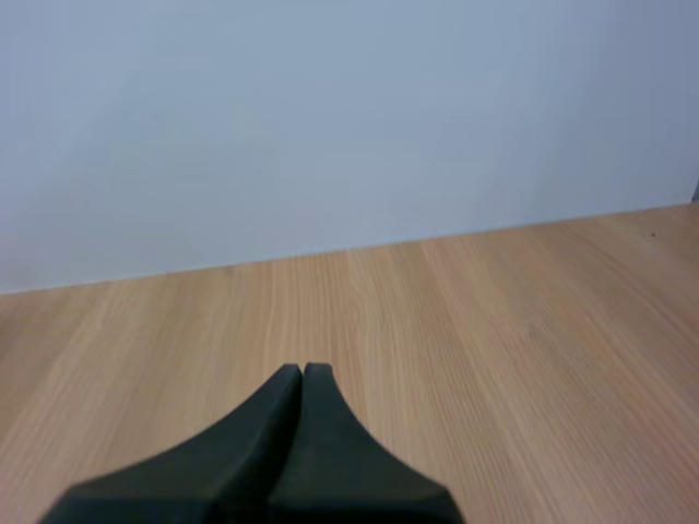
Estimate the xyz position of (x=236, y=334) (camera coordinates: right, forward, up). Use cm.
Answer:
(-10.4, 38.1, -6.1)

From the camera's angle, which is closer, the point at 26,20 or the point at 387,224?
the point at 26,20

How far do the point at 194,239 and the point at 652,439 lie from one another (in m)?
0.431

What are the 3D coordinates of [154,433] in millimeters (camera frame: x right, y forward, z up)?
(-141, 299, -119)

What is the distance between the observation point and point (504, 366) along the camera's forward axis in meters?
0.318

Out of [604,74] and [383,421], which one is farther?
[604,74]

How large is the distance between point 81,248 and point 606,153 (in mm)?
570

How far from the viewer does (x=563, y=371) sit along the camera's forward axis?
30.8cm

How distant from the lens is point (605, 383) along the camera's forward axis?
295mm

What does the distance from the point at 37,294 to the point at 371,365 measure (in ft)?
1.295

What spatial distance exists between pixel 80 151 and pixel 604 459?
48.9cm

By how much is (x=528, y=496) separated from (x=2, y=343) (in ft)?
1.538

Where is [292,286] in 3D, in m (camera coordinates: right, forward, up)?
(-0.061, 0.435, -0.021)

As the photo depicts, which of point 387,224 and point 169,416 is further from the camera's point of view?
point 387,224

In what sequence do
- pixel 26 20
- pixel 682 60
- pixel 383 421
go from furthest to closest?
pixel 682 60 > pixel 26 20 > pixel 383 421

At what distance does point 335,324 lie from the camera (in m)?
0.378

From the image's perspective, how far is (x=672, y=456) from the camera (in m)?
0.248

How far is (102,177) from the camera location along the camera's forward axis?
41.3 cm

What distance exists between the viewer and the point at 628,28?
0.375 meters

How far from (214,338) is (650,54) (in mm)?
478

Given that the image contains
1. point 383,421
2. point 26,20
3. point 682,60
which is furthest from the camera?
point 682,60

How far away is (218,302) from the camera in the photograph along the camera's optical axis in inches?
16.67

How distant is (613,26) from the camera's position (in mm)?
373
